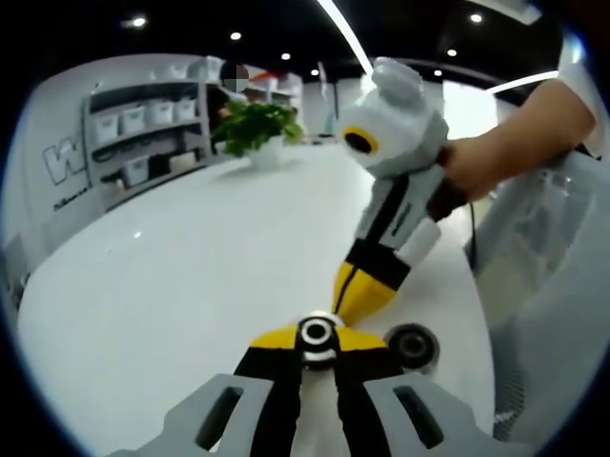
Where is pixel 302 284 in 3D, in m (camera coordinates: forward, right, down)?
(0.192, -0.009, 0.048)

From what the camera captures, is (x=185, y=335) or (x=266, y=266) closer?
(x=185, y=335)

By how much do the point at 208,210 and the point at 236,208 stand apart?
7.2cm

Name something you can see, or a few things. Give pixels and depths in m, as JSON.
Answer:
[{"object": "wheel", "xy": [318, 332], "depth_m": 0.119}]

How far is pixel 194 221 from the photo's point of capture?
13.80 inches

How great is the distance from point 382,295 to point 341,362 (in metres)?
0.060

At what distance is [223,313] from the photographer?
0.523 feet

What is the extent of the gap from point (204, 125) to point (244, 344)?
8.013 ft

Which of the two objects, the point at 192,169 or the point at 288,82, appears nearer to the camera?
the point at 192,169

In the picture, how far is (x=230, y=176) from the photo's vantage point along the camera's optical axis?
0.712 metres

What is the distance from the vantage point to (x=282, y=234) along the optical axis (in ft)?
0.925

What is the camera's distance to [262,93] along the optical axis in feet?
9.347

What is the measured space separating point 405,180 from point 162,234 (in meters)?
0.399

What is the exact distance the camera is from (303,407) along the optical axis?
0.292 ft

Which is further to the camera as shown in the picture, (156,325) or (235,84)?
(235,84)

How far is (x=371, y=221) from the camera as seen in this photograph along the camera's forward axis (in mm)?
165

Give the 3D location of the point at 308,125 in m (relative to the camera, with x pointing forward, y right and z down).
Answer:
(4.629, -0.092, -2.769)

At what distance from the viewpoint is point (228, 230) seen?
30.5cm
